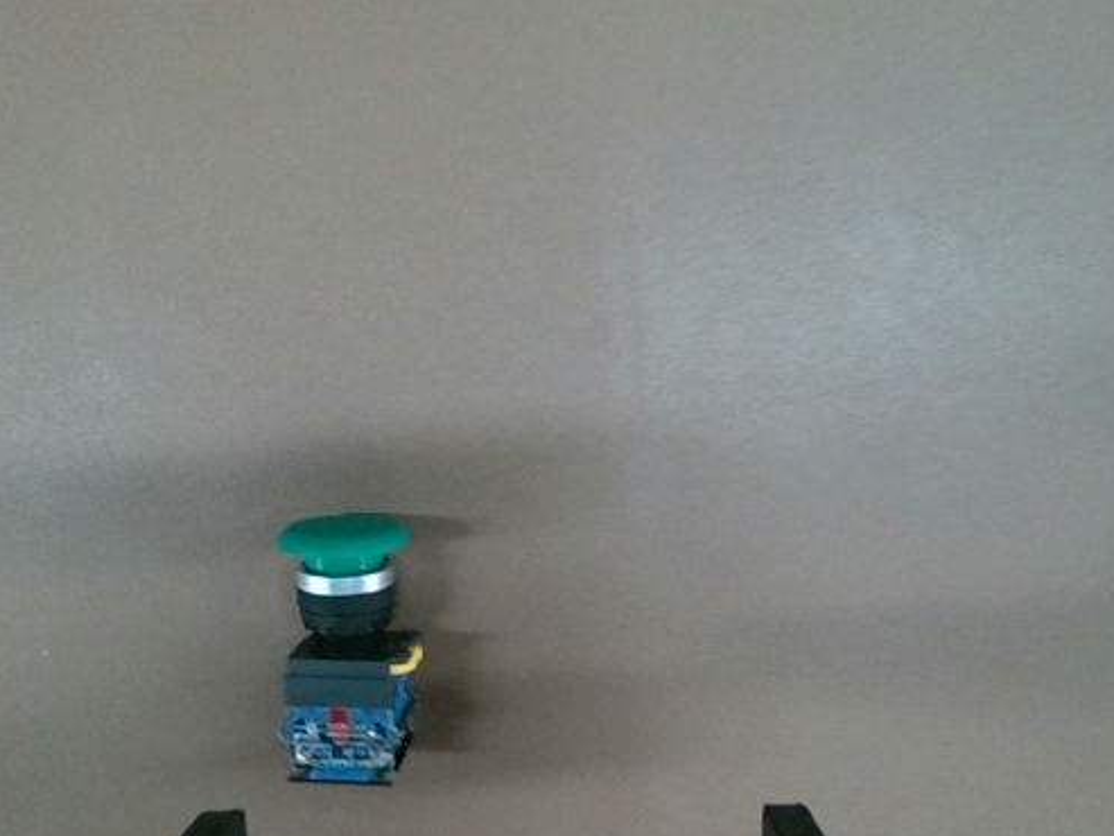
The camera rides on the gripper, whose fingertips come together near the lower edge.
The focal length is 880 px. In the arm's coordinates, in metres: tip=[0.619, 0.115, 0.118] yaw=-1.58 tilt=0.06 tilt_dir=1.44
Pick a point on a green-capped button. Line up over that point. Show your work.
Green-capped button: pixel (344, 545)
Where the gripper would land: (550, 649)
Gap right in the picture ≈ -0.055 m
Gap up in the picture ≈ 0.039 m
Picture right, in the arm's axes = (cos(yaw), sin(yaw)) = (cos(-1.58), sin(-1.58)) = (-0.009, -1.000)
Picture up, in the arm's axes = (-sin(yaw), cos(yaw)) = (1.000, -0.009)
Move = gap right * picture right + gap up * picture up = -0.055 * (-0.009, -1.000) + 0.039 * (1.000, -0.009) = (0.039, 0.055) m
Target = tip + move = (0.619, 0.115) + (0.039, 0.055) = (0.658, 0.170) m
Distance to move = sqrt(0.039^2 + 0.055^2) = 0.067 m
Lined up already (within 0.02 m)? 0.067 >= 0.02, so no
